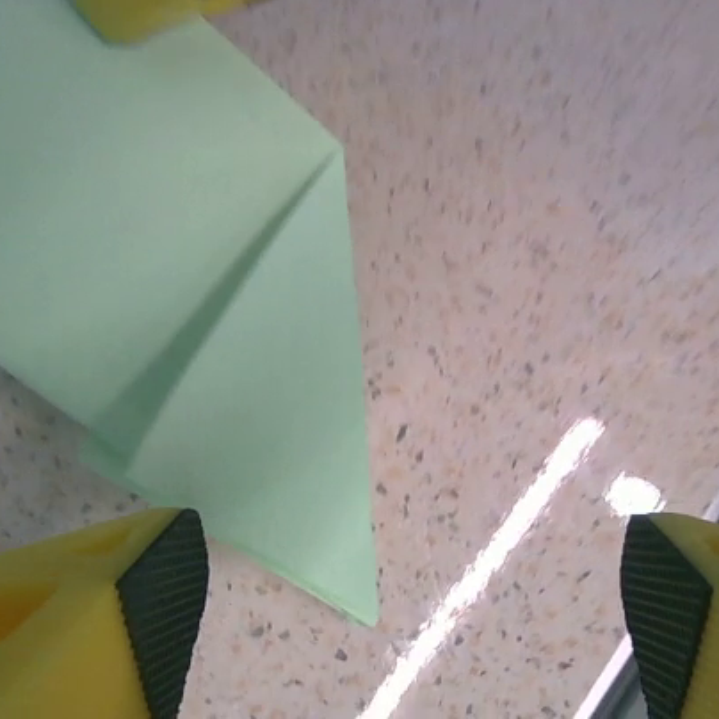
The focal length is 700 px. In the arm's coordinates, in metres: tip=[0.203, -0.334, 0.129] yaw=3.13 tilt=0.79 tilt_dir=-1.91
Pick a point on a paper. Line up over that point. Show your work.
Paper: at (121, 219)
Where the gripper would land: (300, 510)
Offset right in the picture ≈ -0.051 m
Offset up in the picture ≈ 0.069 m
Picture right, in the arm's axes = (cos(yaw), sin(yaw)) = (cos(3.13), sin(3.13)) = (-1.000, 0.012)
Picture up, in the arm's axes = (-sin(yaw), cos(yaw)) = (-0.012, -1.000)
Move = offset right * picture right + offset up * picture up = -0.051 * (-1.000, 0.012) + 0.069 * (-0.012, -1.000) = (0.050, -0.070) m
New position = tip + move = (0.203, -0.334) + (0.050, -0.070) = (0.253, -0.404) m
Length of the move = sqrt(0.050^2 + (-0.070)^2) = 0.086 m
Already lined up (within 0.02 m)? 0.086 >= 0.02, so no
